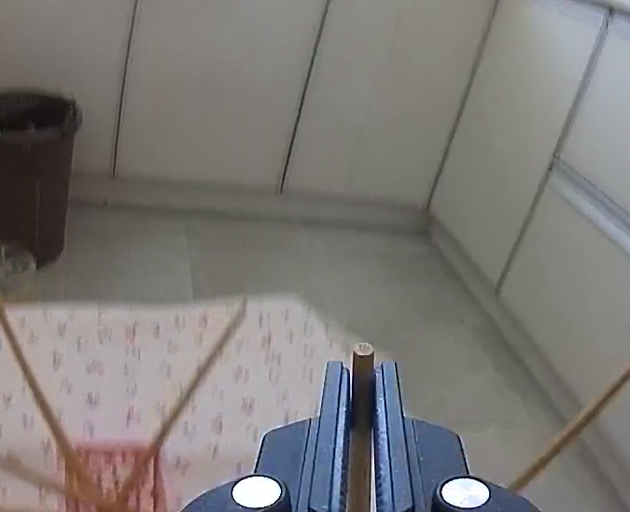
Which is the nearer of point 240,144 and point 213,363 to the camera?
point 213,363

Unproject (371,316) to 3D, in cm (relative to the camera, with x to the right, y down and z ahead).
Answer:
(11.8, 12.8, 121.6)

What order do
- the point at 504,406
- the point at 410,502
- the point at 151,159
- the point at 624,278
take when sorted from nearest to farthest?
the point at 410,502
the point at 624,278
the point at 504,406
the point at 151,159

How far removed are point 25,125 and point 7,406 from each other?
0.788m

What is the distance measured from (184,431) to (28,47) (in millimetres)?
945

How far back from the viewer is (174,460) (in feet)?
1.576

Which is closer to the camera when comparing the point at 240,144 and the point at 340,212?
the point at 240,144

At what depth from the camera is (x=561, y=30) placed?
3.373ft

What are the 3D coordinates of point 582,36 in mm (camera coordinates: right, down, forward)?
(513, -425, 971)

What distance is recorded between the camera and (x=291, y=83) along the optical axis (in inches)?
49.29

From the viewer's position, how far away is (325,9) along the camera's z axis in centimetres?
117.1

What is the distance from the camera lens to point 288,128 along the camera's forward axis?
131.8 centimetres

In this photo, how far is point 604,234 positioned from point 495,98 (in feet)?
1.563

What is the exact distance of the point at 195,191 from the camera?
1.354 m

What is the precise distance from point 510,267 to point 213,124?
2.391 feet

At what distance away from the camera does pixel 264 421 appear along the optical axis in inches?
21.43

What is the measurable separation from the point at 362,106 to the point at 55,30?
0.723 metres

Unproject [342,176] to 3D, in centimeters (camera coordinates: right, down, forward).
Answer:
(6.7, -19.9, 142.7)

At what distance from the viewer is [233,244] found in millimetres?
1326

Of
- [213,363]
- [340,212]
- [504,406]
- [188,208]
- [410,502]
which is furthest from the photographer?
[340,212]

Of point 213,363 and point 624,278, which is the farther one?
point 624,278

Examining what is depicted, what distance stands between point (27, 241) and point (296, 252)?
2.035ft

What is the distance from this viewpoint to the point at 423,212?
60.89 inches
